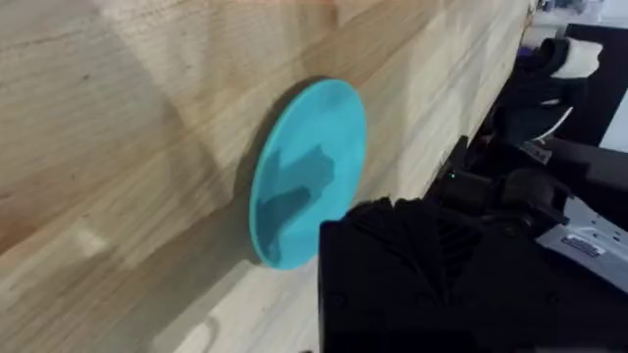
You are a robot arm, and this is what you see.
Work out how far point (173,73) is from point (154,335). In centimeters, please. Round it. Number only.
11
Point (74,259) is how far from point (424,39)? In centimeters, please. Round it. Number only.
30
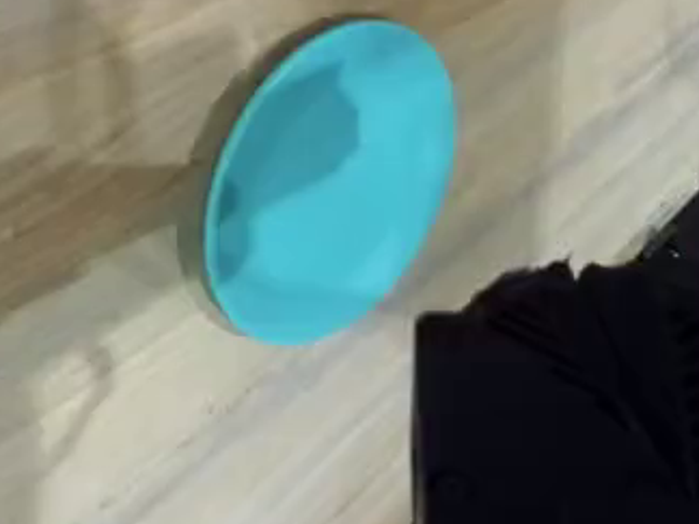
Work out how far point (309,305) is from point (329,417). In centimeters, please. Round it. Number only.
7
Point (154,477) is how far from point (669,249)? In centimeters, please. Round it. Number only.
41
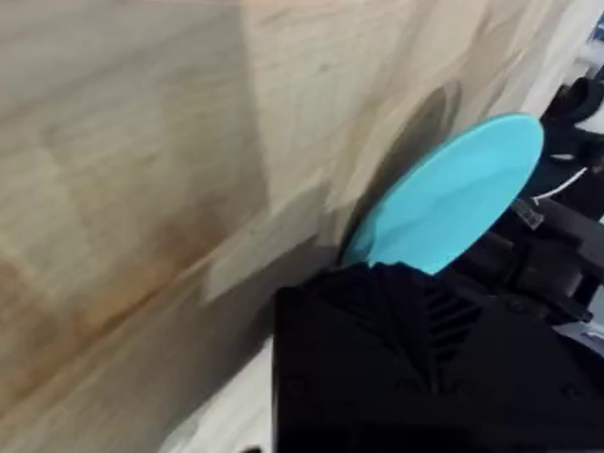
Work out how far point (339,213) is from point (1,274). In centimeters, please. Round it. Number only.
13
Point (198,64) is how far from point (302,268)? In centimeters, please. Round it. Number only.
10
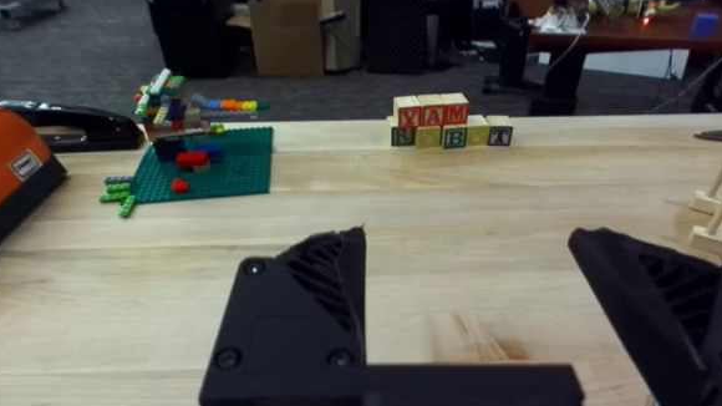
Work out how far point (422,50) is from point (290,6). In centimeters, please. Round it. Number only.
93
Point (123,54) is how far from point (49,131)? In centimeters, please. Round it. Number only.
366
